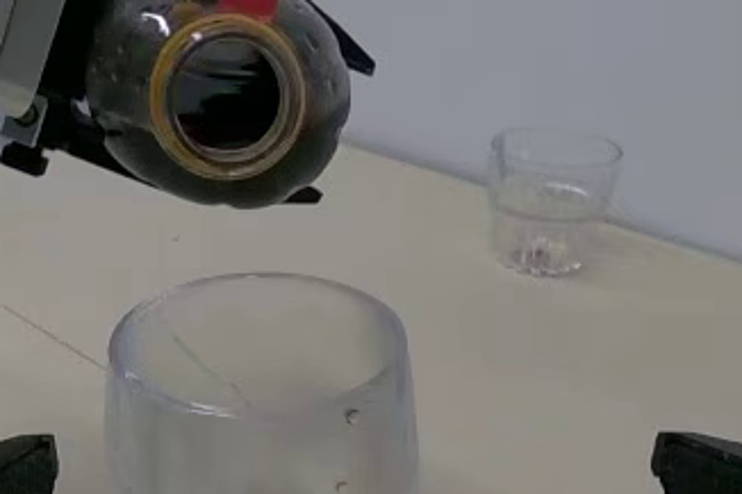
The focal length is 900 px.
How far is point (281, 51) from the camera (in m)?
0.182
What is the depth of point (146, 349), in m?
0.177
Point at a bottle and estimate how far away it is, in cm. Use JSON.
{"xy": [226, 101], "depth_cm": 18.7}
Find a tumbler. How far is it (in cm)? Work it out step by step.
Pixel: (556, 201)
Opposite edges: (487, 193), (604, 211)
Size in pixels = √((604 - 487)² + (211 - 193)²) = 118 px
Real size ≈ 7.5 cm
Depth = focal length · real size / size in pixels = 900 · 7.5 / 118 = 57.2 cm
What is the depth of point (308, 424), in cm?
15.6
